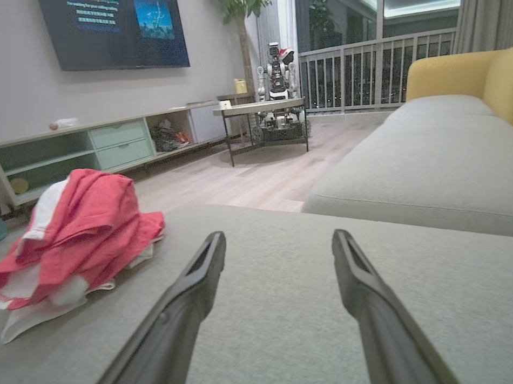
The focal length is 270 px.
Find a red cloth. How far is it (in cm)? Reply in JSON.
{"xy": [98, 231], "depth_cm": 29.7}
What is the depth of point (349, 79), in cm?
322.2
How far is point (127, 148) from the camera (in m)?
1.954
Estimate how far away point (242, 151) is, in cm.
225.0
